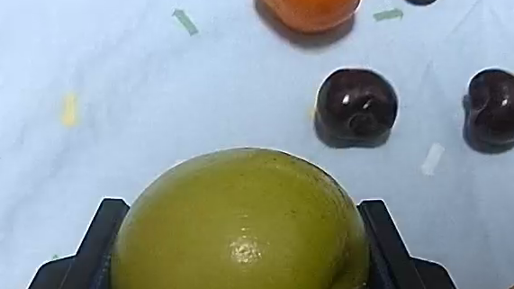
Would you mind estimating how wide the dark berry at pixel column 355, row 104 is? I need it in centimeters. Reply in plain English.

The dark berry at pixel column 355, row 104 is roughly 3.0cm across.

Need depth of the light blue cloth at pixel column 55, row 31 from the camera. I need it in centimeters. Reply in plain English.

The z-distance from the camera to the light blue cloth at pixel column 55, row 31 is 23.3cm.

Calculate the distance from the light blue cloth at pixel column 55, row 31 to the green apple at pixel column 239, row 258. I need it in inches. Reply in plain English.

From the light blue cloth at pixel column 55, row 31 to the green apple at pixel column 239, row 258 it is 7.1in.

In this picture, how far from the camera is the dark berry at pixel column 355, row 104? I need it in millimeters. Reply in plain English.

The distance between the lens and the dark berry at pixel column 355, row 104 is 191mm.

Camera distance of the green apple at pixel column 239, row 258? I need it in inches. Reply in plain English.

The green apple at pixel column 239, row 258 has a depth from the camera of 3.2in.

